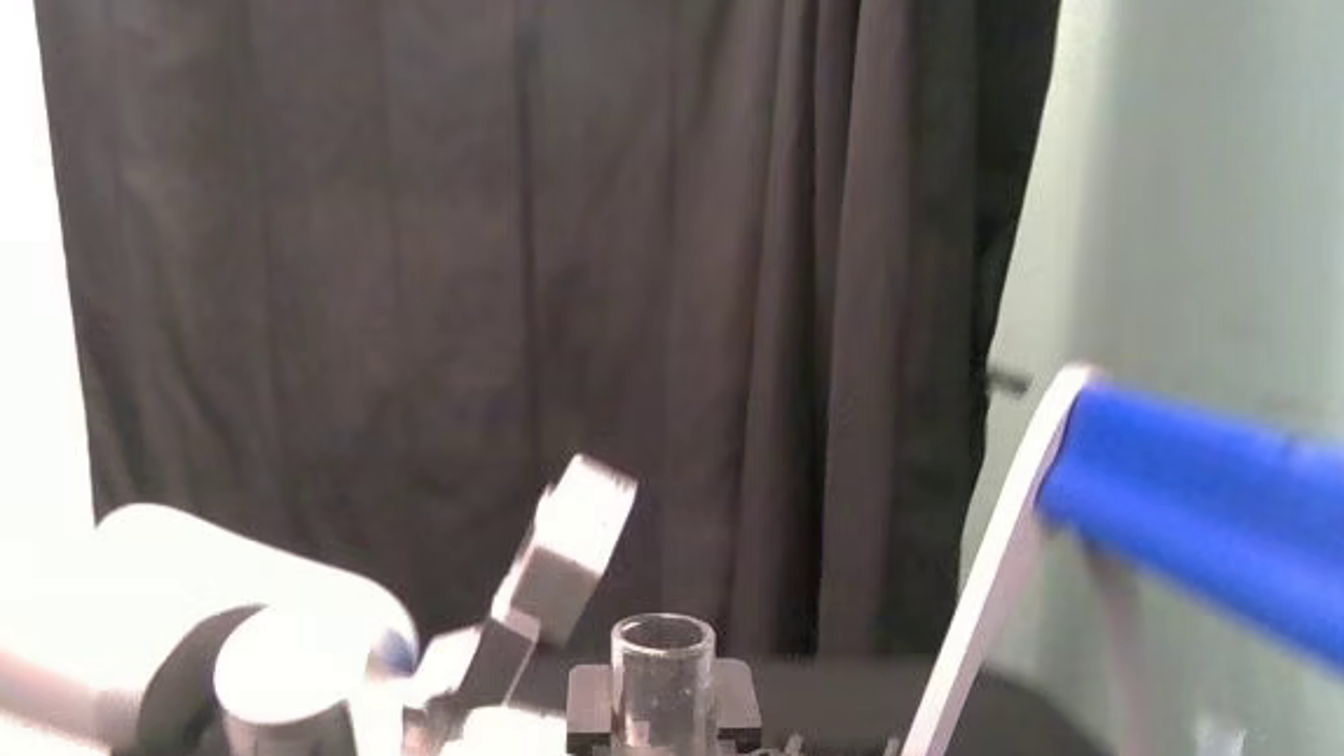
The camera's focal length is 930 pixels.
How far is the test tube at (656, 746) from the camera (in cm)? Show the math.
True span ≈ 1.6 cm
Edges: (612, 746), (710, 746)
Span in the image = 710 - 612 = 98 px
Distance = focal length * true span / span in the image = 930 * 1.6 / 98 = 15.2 cm
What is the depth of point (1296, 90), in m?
0.81
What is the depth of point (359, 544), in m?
1.29
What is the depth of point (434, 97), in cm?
118.1
